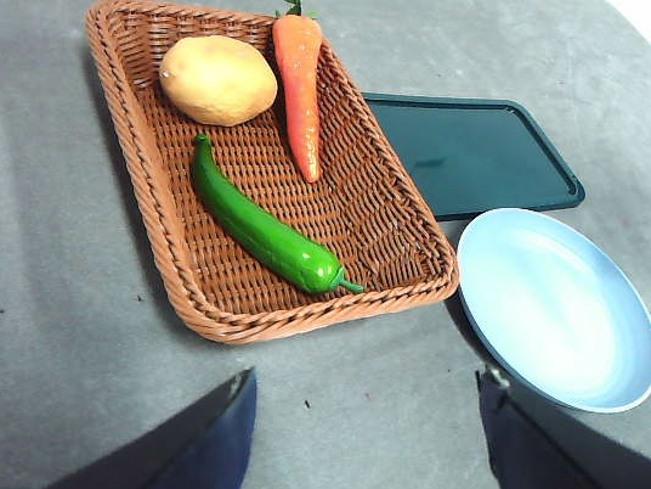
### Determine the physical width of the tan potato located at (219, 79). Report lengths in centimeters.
8.3 centimeters

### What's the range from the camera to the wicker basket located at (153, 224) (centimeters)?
31.2 centimeters

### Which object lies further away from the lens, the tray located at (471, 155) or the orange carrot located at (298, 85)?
the tray

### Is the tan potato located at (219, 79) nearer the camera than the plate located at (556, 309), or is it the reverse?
the tan potato

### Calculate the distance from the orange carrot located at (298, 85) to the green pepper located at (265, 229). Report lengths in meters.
0.142 meters

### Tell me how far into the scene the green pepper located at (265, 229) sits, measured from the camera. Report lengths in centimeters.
35.7 centimeters

